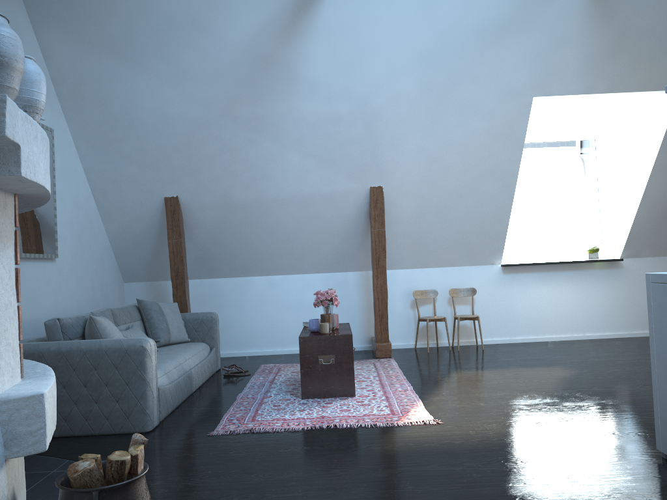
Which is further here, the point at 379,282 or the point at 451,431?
the point at 379,282

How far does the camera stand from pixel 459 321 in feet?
21.6

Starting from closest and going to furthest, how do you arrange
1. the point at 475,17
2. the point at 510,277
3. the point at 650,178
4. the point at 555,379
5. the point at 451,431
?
1. the point at 451,431
2. the point at 555,379
3. the point at 475,17
4. the point at 650,178
5. the point at 510,277

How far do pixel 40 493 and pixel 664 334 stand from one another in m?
3.12

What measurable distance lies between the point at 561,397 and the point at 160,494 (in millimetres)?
2875

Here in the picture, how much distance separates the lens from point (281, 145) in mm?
5885

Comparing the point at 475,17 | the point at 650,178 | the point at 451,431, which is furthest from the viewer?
the point at 650,178

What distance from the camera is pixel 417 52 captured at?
210 inches

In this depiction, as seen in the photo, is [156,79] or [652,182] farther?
[652,182]

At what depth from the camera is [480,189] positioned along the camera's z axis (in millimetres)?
6297

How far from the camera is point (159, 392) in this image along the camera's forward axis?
4.03 metres

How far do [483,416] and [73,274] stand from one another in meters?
4.07

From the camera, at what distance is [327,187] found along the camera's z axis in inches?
245

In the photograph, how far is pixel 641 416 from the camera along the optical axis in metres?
3.60

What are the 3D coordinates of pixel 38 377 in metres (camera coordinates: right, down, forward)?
(-1.15, 0.50, 2.25)

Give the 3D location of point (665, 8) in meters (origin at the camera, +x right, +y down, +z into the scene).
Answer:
(2.96, -2.15, 5.15)

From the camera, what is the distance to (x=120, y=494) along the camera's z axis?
80.7 inches

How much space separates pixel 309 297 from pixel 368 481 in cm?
429

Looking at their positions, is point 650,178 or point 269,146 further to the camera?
point 650,178

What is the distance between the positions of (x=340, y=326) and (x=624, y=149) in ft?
13.6

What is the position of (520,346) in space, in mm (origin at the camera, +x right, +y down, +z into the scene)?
(2163, 1114, 6697)

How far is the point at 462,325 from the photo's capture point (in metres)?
6.98

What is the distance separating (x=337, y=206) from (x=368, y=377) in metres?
2.01
